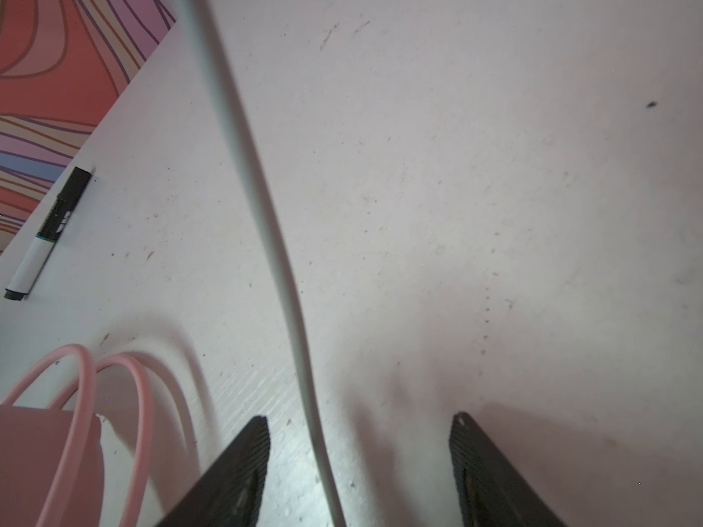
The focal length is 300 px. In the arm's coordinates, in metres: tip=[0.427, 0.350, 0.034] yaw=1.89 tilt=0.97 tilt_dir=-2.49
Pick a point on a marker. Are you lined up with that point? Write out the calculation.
Marker: pixel (45, 237)
Spot straight below the gripper: (379, 427)
Offset right in the image ≈ -0.376 m
Offset up in the image ≈ 0.165 m
Image right, in the arm's axes = (cos(yaw), sin(yaw)) = (cos(1.89), sin(1.89)) = (-0.314, 0.949)
Image up, in the arm's axes = (-sin(yaw), cos(yaw)) = (-0.949, -0.314)
Move = offset right × image right + offset up × image up = -0.376 × (-0.314, 0.949) + 0.165 × (-0.949, -0.314) = (-0.039, -0.409) m
Goal = tip + move = (0.427, 0.350) + (-0.039, -0.409) = (0.388, -0.059) m
Distance to move = √((-0.039)² + (-0.409)²) = 0.411 m
Lined up (within 0.02 m)? 0.411 ≥ 0.02, so no
